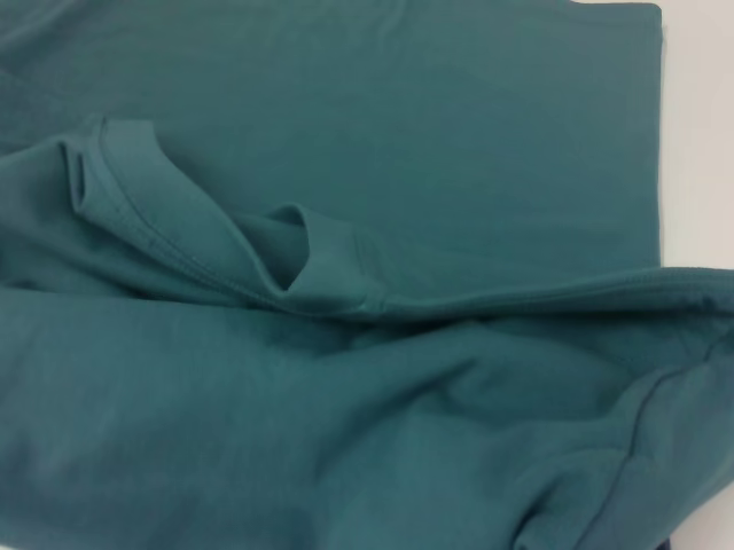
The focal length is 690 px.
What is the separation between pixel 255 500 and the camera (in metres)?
0.231

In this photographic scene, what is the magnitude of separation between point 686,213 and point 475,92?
134 millimetres

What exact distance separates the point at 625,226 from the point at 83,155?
0.824ft

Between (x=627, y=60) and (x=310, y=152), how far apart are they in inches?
8.62

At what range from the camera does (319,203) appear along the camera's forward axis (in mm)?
330

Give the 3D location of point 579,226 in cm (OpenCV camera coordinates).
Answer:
(9.9, -2.4, 33.4)

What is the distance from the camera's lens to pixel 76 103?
0.362 m

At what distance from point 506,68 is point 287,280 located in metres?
0.215

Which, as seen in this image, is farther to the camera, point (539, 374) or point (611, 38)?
point (611, 38)

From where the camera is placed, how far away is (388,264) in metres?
0.302

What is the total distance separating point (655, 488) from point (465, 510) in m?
0.062

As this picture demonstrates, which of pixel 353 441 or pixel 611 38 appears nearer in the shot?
pixel 353 441

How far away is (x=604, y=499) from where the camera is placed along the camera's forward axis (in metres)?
0.218

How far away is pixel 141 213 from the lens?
0.950 feet

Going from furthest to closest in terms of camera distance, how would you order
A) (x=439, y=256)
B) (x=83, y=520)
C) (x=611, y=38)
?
(x=611, y=38) → (x=439, y=256) → (x=83, y=520)

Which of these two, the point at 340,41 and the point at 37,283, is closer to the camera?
the point at 37,283

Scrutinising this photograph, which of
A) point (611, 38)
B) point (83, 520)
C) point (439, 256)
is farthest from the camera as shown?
point (611, 38)

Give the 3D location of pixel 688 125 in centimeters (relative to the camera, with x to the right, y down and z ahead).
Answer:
(17.7, -8.6, 39.5)

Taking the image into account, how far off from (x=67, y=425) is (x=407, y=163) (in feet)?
0.658

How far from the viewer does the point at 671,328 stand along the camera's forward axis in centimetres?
28.3

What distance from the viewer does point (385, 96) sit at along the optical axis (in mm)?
391

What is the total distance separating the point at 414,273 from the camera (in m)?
0.304

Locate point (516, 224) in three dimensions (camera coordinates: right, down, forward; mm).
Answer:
(68, -26, 332)
